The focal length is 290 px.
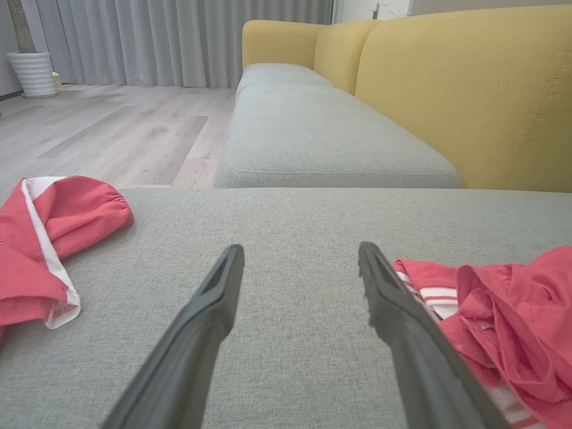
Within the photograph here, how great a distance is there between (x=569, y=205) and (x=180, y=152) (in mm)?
1601

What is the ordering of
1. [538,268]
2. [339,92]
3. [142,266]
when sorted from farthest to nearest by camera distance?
[339,92], [142,266], [538,268]

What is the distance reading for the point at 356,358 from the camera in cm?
19.8

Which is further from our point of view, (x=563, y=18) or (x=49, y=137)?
(x=49, y=137)

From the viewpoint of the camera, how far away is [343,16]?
2738 mm

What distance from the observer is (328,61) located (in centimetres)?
207.1

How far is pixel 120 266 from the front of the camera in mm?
277

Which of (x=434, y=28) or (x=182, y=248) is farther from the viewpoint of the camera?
(x=434, y=28)

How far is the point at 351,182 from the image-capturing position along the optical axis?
610 millimetres

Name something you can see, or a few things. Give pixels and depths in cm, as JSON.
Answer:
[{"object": "yellow backrest", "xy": [501, 95], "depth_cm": 60.0}]

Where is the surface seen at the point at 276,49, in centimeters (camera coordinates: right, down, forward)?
(-8.4, -145.1, 260.1)

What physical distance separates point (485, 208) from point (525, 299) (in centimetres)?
25.2

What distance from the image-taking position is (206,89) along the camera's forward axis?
11.163 feet

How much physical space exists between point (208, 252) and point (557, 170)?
2.382 feet

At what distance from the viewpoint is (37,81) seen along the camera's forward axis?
266.1 cm

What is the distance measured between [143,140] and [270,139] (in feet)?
4.460

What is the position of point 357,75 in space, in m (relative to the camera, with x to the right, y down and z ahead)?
(0.366, -0.715, 1.501)

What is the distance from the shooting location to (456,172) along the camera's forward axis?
2.206 feet
